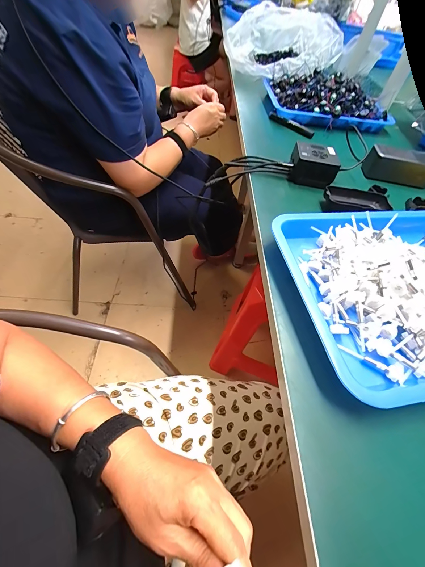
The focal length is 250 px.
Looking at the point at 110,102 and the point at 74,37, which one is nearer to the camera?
the point at 74,37

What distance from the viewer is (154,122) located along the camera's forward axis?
690mm

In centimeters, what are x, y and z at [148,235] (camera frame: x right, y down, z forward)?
(-21.3, -15.8, 84.5)

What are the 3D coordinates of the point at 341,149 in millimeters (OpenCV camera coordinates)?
(294, -304, 578)

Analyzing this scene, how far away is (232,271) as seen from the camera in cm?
134.1

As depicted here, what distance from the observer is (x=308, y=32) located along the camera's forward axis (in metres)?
0.879

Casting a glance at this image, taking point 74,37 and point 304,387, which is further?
point 74,37

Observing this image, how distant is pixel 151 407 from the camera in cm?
41.6

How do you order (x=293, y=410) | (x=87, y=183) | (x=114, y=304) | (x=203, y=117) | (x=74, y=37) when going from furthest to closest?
(x=114, y=304)
(x=203, y=117)
(x=87, y=183)
(x=74, y=37)
(x=293, y=410)

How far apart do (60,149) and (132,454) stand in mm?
673

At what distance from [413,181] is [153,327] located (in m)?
0.954

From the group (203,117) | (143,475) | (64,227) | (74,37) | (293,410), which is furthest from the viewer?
(64,227)

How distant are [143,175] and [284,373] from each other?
1.887 feet

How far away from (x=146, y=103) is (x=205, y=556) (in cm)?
78.6

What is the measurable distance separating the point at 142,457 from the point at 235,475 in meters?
0.266

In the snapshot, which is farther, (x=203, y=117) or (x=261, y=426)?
(x=203, y=117)

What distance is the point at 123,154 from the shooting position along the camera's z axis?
578 mm

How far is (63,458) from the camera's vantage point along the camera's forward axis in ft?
0.869

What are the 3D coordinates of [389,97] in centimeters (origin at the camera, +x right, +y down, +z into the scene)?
(51.0, -53.5, 73.3)

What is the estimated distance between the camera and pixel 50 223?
4.779ft

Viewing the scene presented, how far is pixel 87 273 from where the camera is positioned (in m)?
1.245

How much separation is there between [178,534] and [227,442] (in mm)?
235

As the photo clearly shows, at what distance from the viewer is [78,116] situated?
1.611 feet
